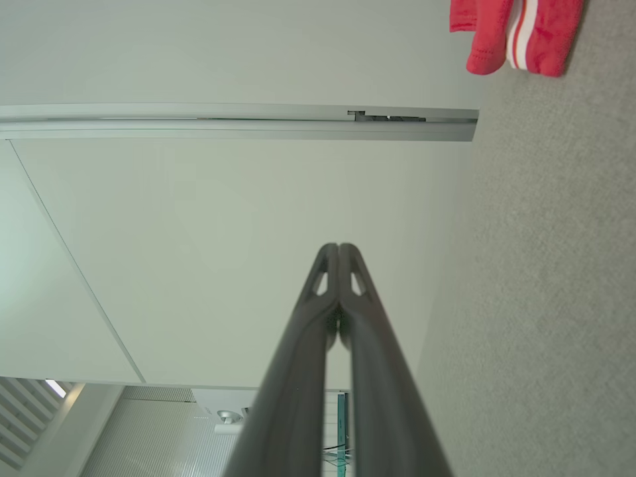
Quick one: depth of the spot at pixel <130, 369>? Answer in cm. 121.9
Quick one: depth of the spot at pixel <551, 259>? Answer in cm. 20.0
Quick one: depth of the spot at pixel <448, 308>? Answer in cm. 41.9
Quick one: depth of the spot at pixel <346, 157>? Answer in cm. 69.9
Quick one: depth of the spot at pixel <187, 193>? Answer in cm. 77.9
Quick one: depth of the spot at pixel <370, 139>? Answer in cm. 67.1
